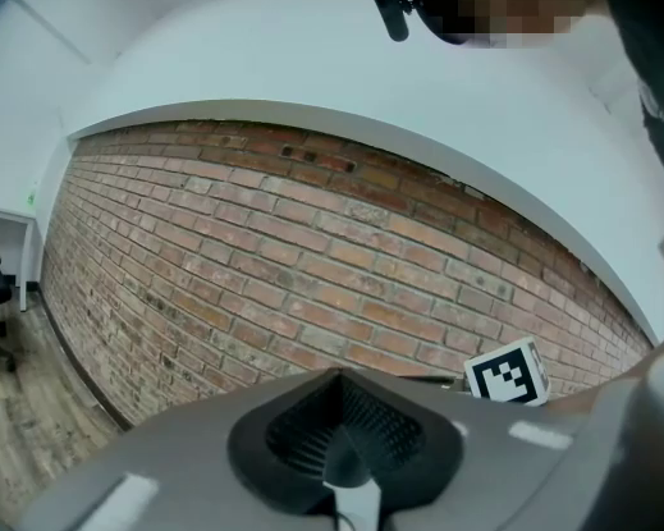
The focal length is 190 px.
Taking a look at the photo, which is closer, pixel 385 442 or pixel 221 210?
pixel 385 442

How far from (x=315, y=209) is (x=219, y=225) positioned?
28.3cm

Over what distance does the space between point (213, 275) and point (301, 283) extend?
26.1 cm

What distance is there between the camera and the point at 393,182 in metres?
0.490

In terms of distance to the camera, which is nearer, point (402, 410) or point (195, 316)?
point (402, 410)

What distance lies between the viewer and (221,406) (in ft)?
0.187

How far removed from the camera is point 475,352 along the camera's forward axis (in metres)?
0.425

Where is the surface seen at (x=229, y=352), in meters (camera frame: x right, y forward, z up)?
(-0.288, 0.478, -0.239)

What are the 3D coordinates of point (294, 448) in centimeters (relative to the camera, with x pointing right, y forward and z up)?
(-1.6, 6.0, -7.4)

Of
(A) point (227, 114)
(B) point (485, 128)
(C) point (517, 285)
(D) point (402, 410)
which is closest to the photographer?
(D) point (402, 410)

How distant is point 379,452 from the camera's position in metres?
0.064

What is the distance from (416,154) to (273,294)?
50.4 centimetres

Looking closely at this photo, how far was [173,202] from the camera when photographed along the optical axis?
54.3 centimetres

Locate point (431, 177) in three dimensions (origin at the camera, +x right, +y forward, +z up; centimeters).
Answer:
(27.6, 48.2, 25.1)

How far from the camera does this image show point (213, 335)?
0.486 metres

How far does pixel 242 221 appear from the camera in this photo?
1.681ft

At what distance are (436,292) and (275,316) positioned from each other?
1.373ft

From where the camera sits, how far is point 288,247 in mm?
494

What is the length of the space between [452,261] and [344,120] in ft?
1.446

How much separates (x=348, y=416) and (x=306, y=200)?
494mm

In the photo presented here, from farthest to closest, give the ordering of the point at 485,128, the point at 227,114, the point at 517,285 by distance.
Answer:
the point at 227,114 → the point at 517,285 → the point at 485,128

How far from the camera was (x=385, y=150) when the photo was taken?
1.639 ft

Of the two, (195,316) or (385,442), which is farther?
(195,316)
